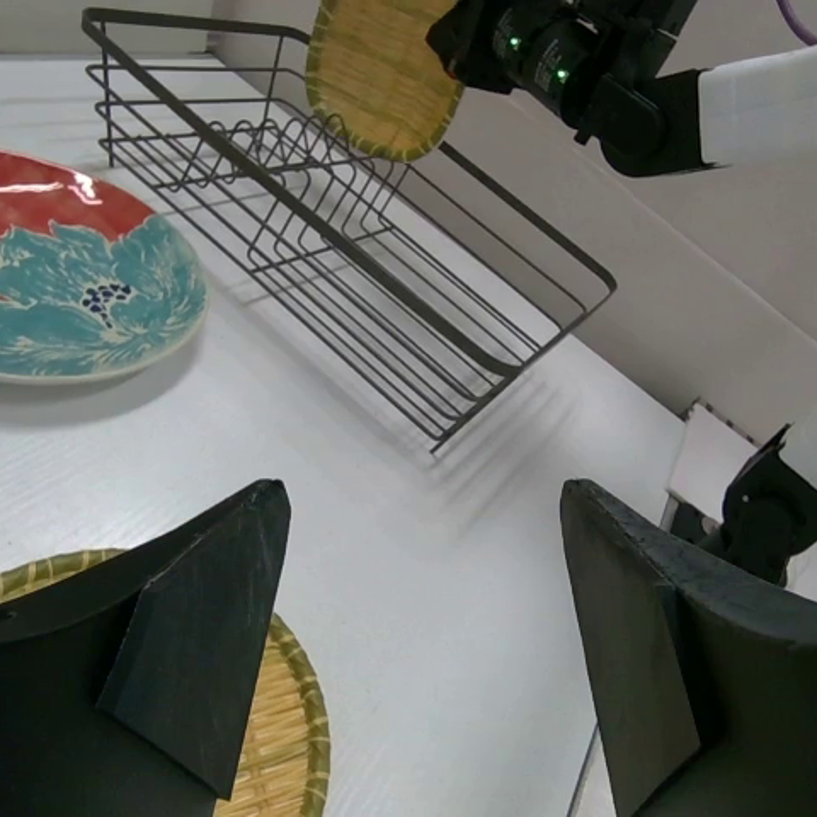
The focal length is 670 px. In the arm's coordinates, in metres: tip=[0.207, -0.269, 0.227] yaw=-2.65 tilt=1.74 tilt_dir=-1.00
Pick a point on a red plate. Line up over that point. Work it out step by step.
Red plate: pixel (43, 264)
Going straight down, the gripper lands at: (204, 811)
Gap right in the picture ≈ -0.187 m
Gap up in the picture ≈ 0.284 m
Picture right, in the arm's axes = (cos(yaw), sin(yaw)) = (cos(-2.65), sin(-2.65)) = (-0.882, -0.472)
Picture up, in the arm's axes = (-sin(yaw), cos(yaw)) = (0.472, -0.882)
Move = gap right * picture right + gap up * picture up = -0.187 * (-0.882, -0.472) + 0.284 * (0.472, -0.882) = (0.299, -0.162) m
Goal = tip + move = (0.207, -0.269) + (0.299, -0.162) = (0.506, -0.431) m
Length of the move = sqrt(0.299^2 + (-0.162)^2) = 0.340 m
Lined up before moving (within 0.02 m)? 0.340 >= 0.02, so no
